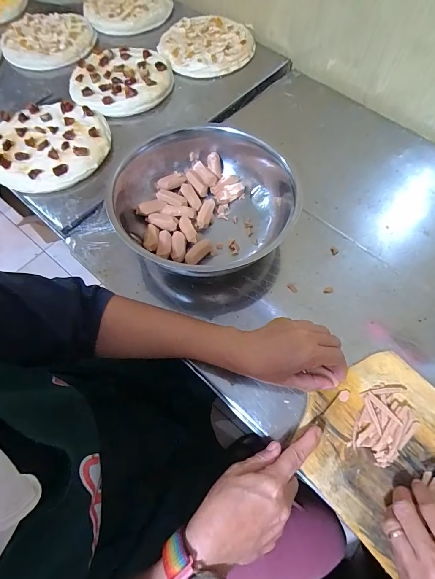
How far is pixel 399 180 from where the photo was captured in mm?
614

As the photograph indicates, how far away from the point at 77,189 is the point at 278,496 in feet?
1.687

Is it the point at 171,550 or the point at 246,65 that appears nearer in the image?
the point at 171,550

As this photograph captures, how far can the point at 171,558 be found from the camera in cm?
25.8

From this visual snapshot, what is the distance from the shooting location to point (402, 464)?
337 millimetres

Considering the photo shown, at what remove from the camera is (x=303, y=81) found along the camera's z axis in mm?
645

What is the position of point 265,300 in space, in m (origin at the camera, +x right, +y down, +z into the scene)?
(0.071, 0.016, 0.460)

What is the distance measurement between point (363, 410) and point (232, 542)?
0.200m

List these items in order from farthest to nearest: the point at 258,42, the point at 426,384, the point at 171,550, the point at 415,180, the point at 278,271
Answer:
the point at 258,42, the point at 415,180, the point at 278,271, the point at 426,384, the point at 171,550

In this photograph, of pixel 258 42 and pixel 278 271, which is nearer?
pixel 278 271

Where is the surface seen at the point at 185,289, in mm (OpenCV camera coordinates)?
(-50, 0, 497)

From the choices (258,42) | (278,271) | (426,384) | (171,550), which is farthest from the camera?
(258,42)

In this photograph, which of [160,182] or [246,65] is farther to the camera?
[246,65]

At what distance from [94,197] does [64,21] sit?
21.35 inches

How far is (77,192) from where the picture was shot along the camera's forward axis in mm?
514

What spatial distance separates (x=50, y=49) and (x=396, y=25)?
0.679 m

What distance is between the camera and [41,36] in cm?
69.3

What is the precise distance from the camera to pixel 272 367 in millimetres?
330

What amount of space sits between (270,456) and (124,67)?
731 mm

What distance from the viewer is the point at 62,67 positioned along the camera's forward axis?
647 millimetres

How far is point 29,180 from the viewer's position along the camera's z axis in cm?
51.0

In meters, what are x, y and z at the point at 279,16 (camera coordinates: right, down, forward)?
(0.134, -0.586, 0.674)

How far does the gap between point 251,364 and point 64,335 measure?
19.8cm
